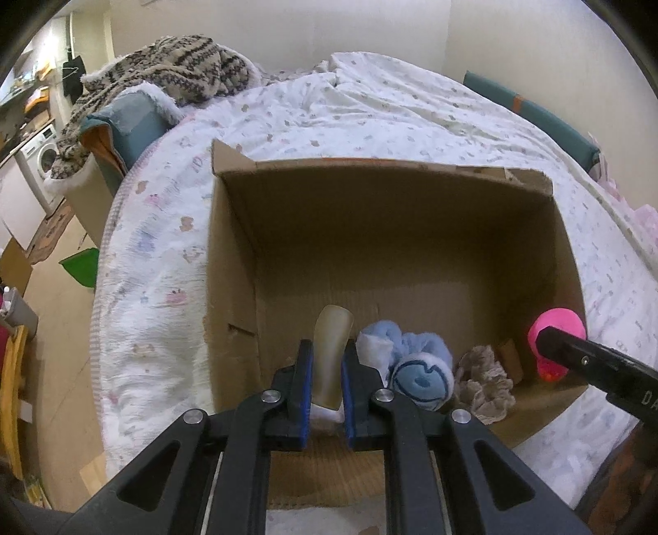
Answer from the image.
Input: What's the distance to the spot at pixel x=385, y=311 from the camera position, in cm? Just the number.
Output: 21.8
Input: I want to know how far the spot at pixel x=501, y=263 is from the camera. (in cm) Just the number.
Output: 24.2
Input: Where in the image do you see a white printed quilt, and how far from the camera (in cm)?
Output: x=165, y=247, 26.4cm
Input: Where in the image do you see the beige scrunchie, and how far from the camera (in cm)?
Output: x=485, y=387, 16.2cm
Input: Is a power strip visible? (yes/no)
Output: no
